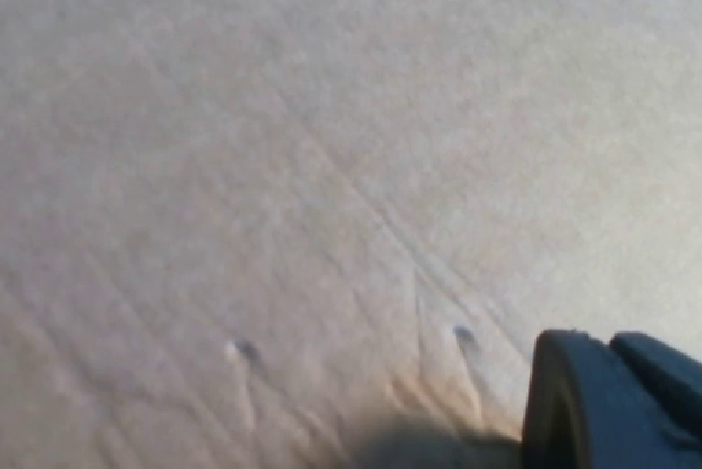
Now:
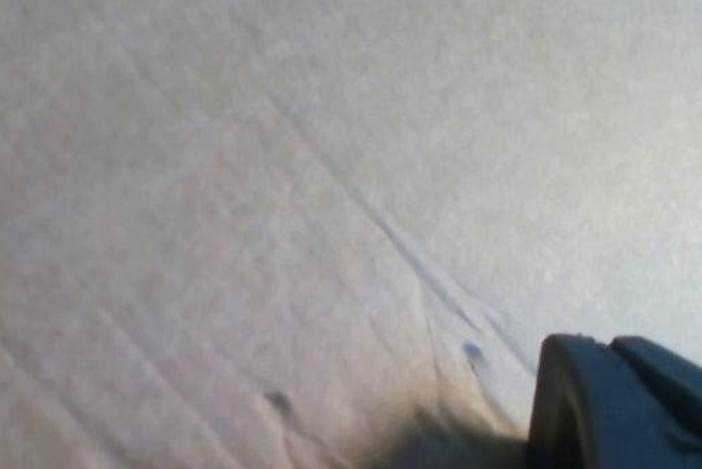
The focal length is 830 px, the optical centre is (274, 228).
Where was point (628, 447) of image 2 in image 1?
on the gripper
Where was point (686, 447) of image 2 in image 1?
on the gripper
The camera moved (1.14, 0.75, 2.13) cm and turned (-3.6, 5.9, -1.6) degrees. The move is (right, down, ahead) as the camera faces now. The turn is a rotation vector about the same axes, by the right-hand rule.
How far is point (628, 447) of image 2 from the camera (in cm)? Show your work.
In image 1: it moves with the camera, so can't triangulate
Depth ≈ 8.5 cm
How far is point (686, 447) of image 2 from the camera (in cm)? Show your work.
In image 1: it moves with the camera, so can't triangulate
Depth ≈ 8.6 cm
